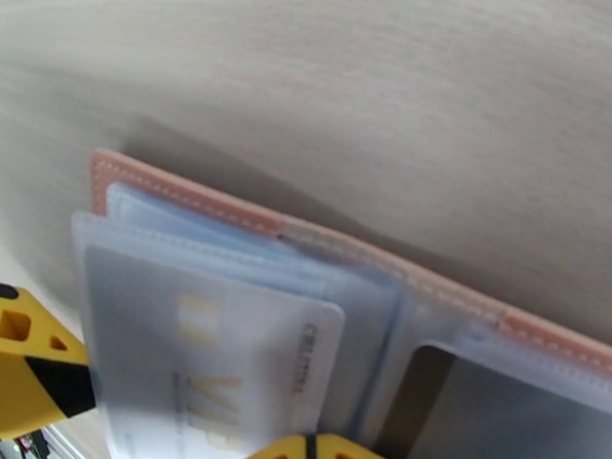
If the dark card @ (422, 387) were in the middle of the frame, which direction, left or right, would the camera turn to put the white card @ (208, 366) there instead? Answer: Left.
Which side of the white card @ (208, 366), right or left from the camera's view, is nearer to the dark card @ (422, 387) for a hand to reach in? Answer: Right.
